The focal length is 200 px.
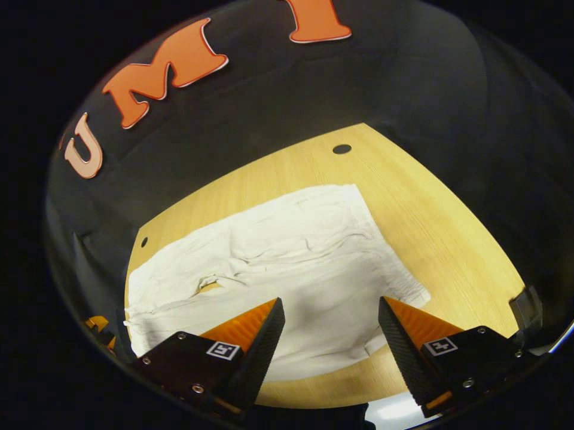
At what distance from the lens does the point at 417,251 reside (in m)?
0.242

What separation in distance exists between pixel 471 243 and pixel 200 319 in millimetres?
514

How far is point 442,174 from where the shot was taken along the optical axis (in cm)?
55.5

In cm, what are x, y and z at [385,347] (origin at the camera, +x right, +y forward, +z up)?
(11.4, 16.5, -19.5)

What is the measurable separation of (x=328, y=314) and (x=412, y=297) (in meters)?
0.120

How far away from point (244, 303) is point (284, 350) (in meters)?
0.110

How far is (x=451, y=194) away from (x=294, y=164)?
1.333ft

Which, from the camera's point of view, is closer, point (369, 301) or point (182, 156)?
point (369, 301)

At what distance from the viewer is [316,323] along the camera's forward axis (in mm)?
223

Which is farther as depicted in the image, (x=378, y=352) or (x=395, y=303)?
(x=378, y=352)

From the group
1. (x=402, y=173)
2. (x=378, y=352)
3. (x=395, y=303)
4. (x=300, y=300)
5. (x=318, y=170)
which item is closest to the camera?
(x=395, y=303)

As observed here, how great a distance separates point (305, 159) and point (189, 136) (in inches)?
14.93

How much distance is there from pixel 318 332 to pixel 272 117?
1.976 feet

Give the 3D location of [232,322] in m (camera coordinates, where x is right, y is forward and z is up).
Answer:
(-0.040, 0.106, -0.079)

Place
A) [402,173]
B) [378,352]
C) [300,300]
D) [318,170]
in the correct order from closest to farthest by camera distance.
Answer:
[378,352] < [300,300] < [402,173] < [318,170]

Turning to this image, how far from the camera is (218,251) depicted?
39.2 centimetres

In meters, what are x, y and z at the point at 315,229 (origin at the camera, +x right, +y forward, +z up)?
(0.050, 0.334, -0.029)

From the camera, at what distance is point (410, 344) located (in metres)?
0.060

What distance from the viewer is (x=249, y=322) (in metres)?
0.108

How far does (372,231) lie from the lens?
0.289 metres

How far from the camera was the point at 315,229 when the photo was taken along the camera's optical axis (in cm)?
33.4

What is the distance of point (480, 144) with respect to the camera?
1.157 feet

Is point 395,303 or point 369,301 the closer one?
point 395,303
